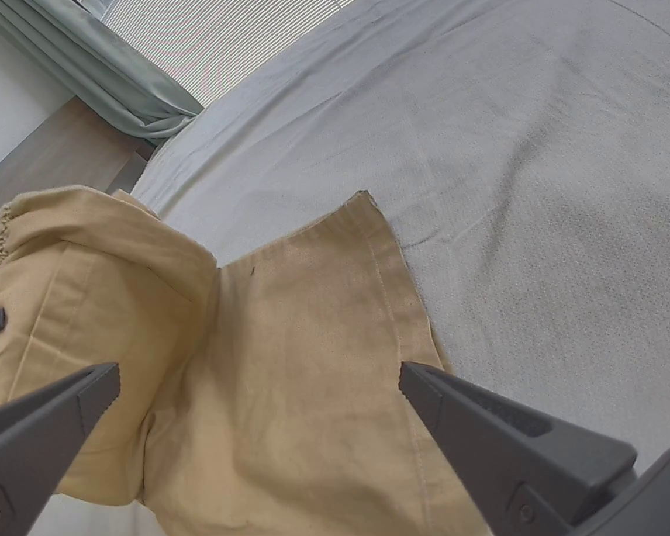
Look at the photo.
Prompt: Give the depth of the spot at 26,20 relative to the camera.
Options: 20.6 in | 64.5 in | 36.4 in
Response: 20.6 in

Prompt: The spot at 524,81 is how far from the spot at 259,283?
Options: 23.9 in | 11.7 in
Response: 11.7 in

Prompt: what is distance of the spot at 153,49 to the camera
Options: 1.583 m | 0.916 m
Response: 0.916 m

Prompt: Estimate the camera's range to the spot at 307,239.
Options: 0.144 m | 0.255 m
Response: 0.255 m

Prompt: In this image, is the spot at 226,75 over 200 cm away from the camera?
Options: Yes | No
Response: No

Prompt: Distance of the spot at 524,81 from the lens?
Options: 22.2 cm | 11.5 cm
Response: 22.2 cm

